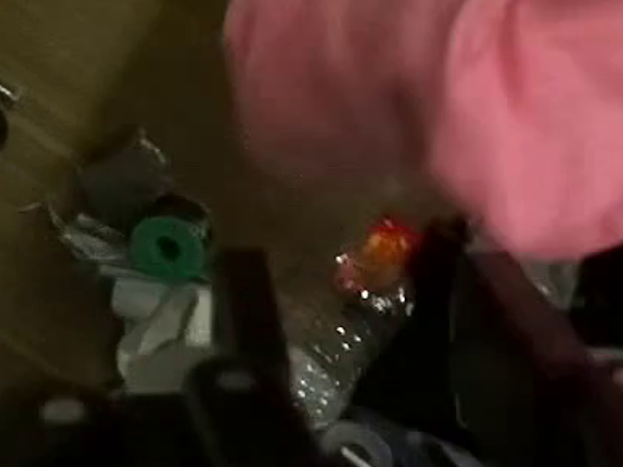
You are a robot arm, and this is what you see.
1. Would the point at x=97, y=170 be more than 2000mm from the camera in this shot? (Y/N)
N
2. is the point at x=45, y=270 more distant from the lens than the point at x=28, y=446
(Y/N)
Y
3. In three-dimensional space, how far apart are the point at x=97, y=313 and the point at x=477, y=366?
Approx. 695mm
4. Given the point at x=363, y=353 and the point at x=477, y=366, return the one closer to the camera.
The point at x=477, y=366
